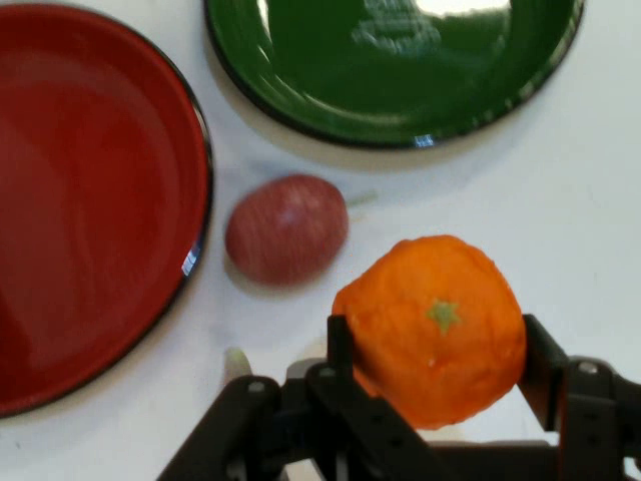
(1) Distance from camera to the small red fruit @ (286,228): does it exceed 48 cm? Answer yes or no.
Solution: No
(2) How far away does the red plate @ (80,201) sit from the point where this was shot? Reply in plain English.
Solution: The estimated depth of the red plate @ (80,201) from the camera is 36.1 cm.
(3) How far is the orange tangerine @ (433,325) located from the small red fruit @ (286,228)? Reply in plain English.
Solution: The direct distance between the orange tangerine @ (433,325) and the small red fruit @ (286,228) works out to 16.4 cm.
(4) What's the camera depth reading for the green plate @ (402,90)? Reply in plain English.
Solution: Seen from the camera, the green plate @ (402,90) lies at a depth of 37.6 cm.
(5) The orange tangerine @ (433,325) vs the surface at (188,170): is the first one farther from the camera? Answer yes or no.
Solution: No
